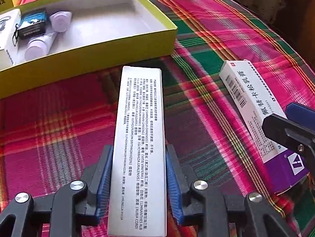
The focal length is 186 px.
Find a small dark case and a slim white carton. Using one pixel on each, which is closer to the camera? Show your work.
Small dark case: pixel (33, 28), depth ~ 19.3 cm
Slim white carton: pixel (139, 149), depth ~ 10.8 cm
Depths: 10.8 < 19.3
Closer to the camera: slim white carton
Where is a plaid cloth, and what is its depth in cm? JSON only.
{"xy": [19, 131], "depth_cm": 13.1}
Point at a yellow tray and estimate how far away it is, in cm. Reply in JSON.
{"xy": [68, 67], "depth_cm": 15.5}
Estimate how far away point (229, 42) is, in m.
0.231
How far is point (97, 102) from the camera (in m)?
0.154
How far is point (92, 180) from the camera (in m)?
0.081
